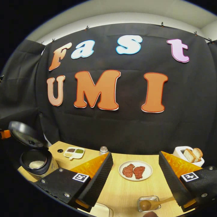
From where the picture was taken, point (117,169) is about 0.484 metres away.
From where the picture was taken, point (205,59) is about 0.380 metres away.
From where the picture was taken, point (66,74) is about 0.737 metres away.
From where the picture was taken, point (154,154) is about 0.630 metres away.
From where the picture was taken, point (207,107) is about 0.441 metres away.
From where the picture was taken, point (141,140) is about 0.645 metres away.
